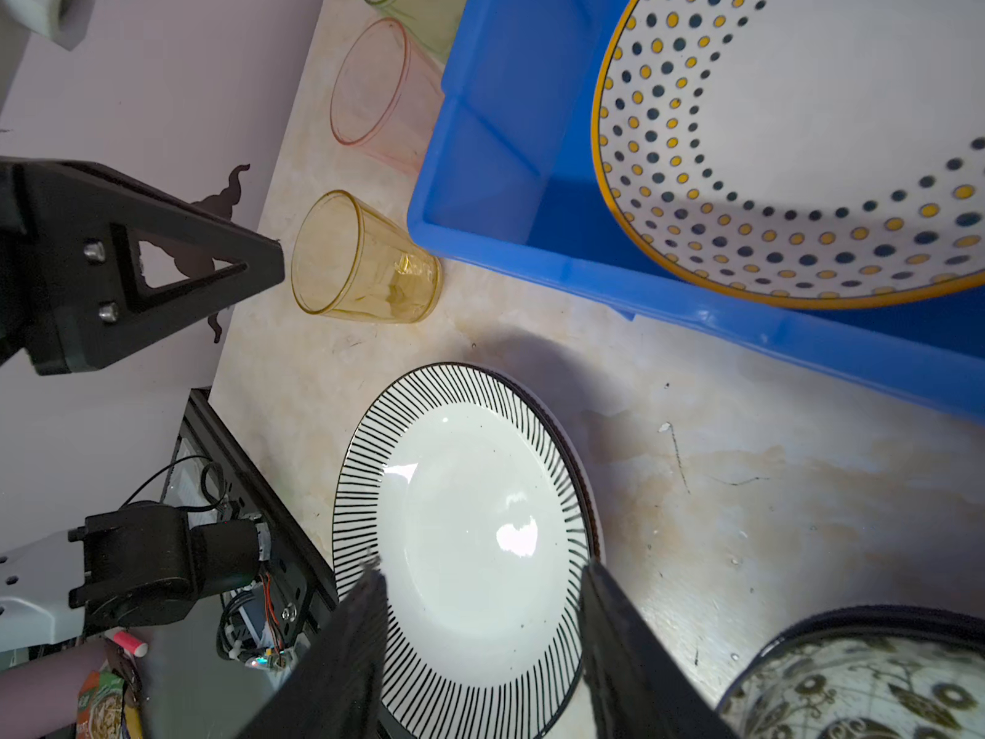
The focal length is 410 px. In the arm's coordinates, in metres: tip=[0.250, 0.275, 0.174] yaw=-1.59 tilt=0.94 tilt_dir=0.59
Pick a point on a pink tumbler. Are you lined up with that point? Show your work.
Pink tumbler: pixel (383, 96)
Spot straight below the gripper: (663, 517)
Error right in the image ≈ -0.122 m
Error up in the image ≈ 0.245 m
Image right, in the arm's axes = (cos(yaw), sin(yaw)) = (cos(-1.59), sin(-1.59)) = (-0.019, -1.000)
Image up, in the arm's axes = (-sin(yaw), cos(yaw)) = (1.000, -0.019)
Move = error right × image right + error up × image up = -0.122 × (-0.019, -1.000) + 0.245 × (1.000, -0.019) = (0.247, 0.117) m
New position = tip + move = (0.250, 0.275) + (0.247, 0.117) = (0.497, 0.392) m
Distance to move = √(0.247² + 0.117²) = 0.273 m
Lined up (within 0.02 m)? 0.273 ≥ 0.02, so no
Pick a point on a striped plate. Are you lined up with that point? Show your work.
Striped plate: pixel (463, 531)
Spot straight below the gripper: (663, 517)
Error right in the image ≈ -0.136 m
Error up in the image ≈ -0.017 m
Image right, in the arm's axes = (cos(yaw), sin(yaw)) = (cos(-1.59), sin(-1.59)) = (-0.019, -1.000)
Image up, in the arm's axes = (-sin(yaw), cos(yaw)) = (1.000, -0.019)
Move = error right × image right + error up × image up = -0.136 × (-0.019, -1.000) + (-0.017) × (1.000, -0.019) = (-0.014, 0.136) m
New position = tip + move = (0.250, 0.275) + (-0.014, 0.136) = (0.236, 0.411) m
Distance to move = √((-0.014)² + 0.136²) = 0.137 m
Lined up (within 0.02 m)? 0.137 ≥ 0.02, so no
